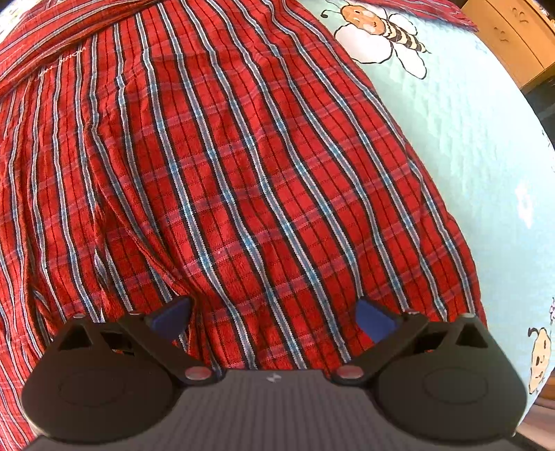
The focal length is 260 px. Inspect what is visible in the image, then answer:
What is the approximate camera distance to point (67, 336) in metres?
0.065

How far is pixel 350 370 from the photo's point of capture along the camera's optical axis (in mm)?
62

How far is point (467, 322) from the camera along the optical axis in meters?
0.075

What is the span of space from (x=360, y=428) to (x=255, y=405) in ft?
0.080

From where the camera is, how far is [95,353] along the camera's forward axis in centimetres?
5.9

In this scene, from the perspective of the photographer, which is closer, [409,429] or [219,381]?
[409,429]

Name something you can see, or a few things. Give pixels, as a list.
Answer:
- pale blue cartoon bedsheet (479, 145)
- red plaid shirt (225, 166)
- wooden cabinet (513, 31)

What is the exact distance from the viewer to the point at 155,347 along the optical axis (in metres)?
0.071

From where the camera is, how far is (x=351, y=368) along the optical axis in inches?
2.48

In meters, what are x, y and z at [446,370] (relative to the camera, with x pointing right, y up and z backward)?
(0.048, -0.038, -0.052)

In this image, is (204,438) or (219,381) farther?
(219,381)

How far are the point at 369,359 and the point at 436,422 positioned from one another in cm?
3.1

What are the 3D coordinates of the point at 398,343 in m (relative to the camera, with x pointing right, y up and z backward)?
(0.041, -0.036, -0.072)

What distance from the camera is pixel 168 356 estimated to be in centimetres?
6.8

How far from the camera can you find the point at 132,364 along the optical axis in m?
0.058

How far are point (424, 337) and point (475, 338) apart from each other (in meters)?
0.022

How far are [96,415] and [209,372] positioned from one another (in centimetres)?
3.4
